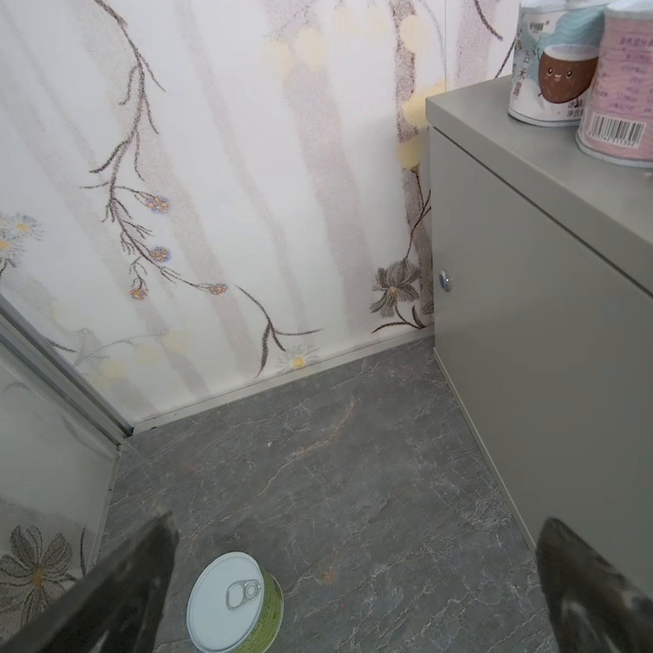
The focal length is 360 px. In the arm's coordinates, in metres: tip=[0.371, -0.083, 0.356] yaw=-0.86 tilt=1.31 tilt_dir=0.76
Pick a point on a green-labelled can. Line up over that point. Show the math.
Green-labelled can: at (234, 602)
Where the gripper would land: below the picture
Error right in the picture ~ -0.159 m
Error up in the picture ~ 0.055 m
Picture right, in the arm's axes = (cos(yaw), sin(yaw)) = (cos(-0.86), sin(-0.86)) = (0.652, -0.758)
Picture up, in the arm's axes = (-sin(yaw), cos(yaw)) = (0.758, 0.652)
Move = error right * picture right + error up * picture up = -0.159 * (0.652, -0.758) + 0.055 * (0.758, 0.652) = (-0.062, 0.156) m
Target = tip + move = (0.371, -0.083) + (-0.062, 0.156) = (0.309, 0.073) m
Length of the move = sqrt((-0.062)**2 + 0.156**2) = 0.168 m
Lined up before moving (within 0.02 m)? 0.168 >= 0.02, so no
